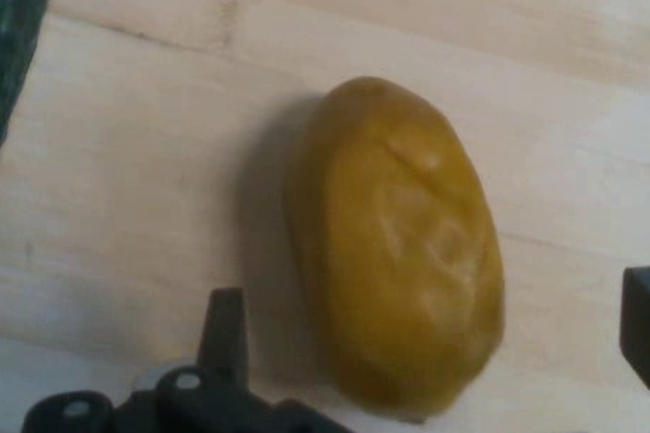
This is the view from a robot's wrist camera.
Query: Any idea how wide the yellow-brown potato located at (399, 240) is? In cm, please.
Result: 4.9 centimetres
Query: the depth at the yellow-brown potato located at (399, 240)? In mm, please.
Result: 194 millimetres
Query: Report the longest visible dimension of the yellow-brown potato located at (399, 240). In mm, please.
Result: 85 millimetres
